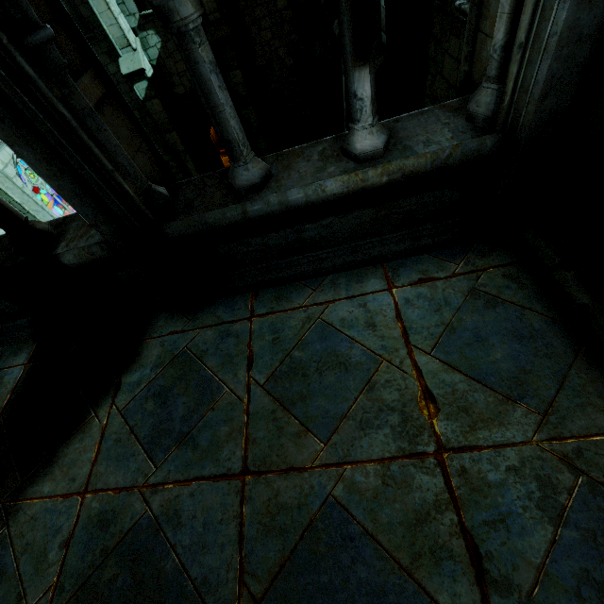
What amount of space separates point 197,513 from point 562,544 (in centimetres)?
218

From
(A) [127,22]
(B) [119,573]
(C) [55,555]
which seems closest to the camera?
(B) [119,573]

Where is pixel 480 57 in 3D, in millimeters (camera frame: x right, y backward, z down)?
(1339, -2262, -1834)

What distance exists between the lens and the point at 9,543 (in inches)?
92.0

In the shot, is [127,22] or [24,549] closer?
[24,549]

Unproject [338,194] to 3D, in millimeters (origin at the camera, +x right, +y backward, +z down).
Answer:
(286, -2377, -843)

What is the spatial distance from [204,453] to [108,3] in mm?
13363

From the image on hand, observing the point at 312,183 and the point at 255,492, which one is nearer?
the point at 255,492

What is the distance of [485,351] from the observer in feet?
7.36

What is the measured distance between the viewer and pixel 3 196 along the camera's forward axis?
10477 mm

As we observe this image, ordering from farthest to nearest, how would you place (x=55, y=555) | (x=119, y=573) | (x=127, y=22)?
(x=127, y=22) > (x=55, y=555) > (x=119, y=573)

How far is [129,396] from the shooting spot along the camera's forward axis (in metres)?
2.83

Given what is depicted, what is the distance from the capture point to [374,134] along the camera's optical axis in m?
2.22

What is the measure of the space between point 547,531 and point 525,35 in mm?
2731

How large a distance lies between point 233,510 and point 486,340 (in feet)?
7.21

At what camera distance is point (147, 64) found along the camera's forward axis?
10625 millimetres

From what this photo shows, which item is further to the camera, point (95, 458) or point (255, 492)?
point (95, 458)

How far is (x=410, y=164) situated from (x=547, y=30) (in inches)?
36.0

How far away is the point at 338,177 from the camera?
91.0 inches

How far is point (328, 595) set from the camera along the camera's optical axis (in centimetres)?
171

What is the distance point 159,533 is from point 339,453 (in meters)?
1.38

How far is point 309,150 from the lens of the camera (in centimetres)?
265

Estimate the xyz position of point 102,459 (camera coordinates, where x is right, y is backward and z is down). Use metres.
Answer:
(-1.68, -2.54, 1.32)
